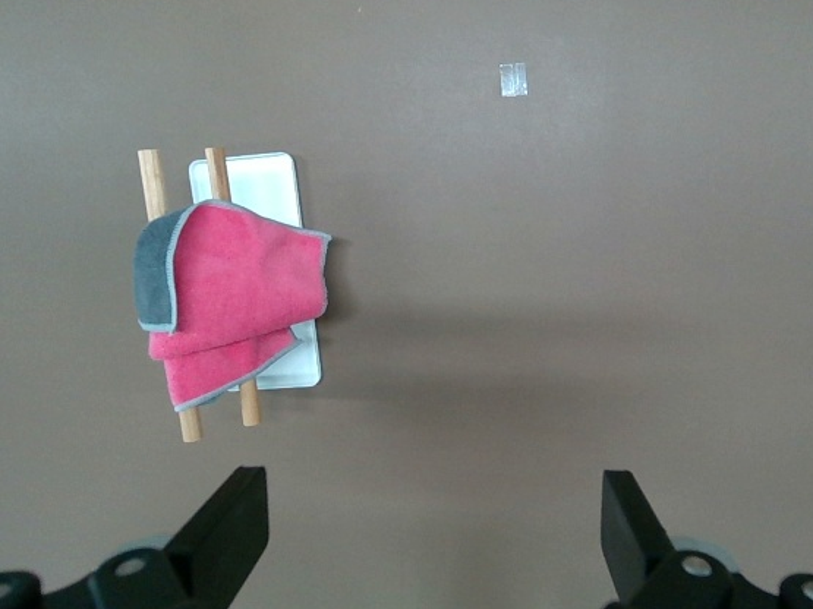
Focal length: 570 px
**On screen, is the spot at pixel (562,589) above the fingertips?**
no

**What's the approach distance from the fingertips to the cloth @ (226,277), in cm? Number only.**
29.5

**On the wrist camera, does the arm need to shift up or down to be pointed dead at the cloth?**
up

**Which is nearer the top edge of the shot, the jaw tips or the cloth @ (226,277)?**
the cloth @ (226,277)

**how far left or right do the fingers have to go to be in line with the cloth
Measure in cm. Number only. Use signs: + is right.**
-18.9

